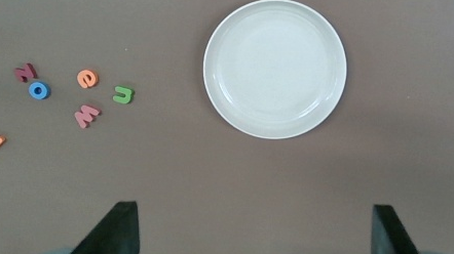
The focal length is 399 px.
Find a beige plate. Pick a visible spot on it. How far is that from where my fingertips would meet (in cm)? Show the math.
Where the fingertips would meet: at (259, 213), depth ≈ 16.4 cm
Beige plate: at (274, 68), depth ≈ 57.0 cm
Ahead = object depth - fingertip depth = 57.0 - 16.4 = 40.6 cm
Right of the fingertips ≈ -0.4 cm
Down from the fingertips ≈ -6.0 cm
Straight-line distance = sqrt(ahead^2 + right^2 + down^2) = sqrt(40.6^2 + (-0.4)^2 + (-6.0)^2) = 41.0 cm
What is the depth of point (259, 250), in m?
0.63
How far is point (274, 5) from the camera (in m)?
0.54
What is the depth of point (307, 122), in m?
0.57
